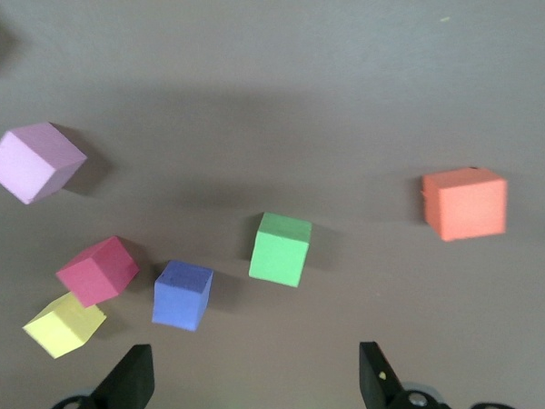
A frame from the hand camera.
**To close up the packing gap between the gripper and the pink block at [34, 159], which direction should the pink block at [34, 159] be pushed, as seen from the camera, right or left?**
right

**To shrink the gap between the pink block at [34, 159] and the blue block at [183, 285], which way in the picture should the pink block at [34, 159] be slid, right or left?**
right

**If the blue block at [183, 285] tows the yellow block at [63, 327] behind it, which way is the pair heading in the image, right or left?**
right

**If this picture were rotated 90 degrees clockwise, which of the yellow block at [63, 327] or the pink block at [34, 159] would be further left?**
the yellow block

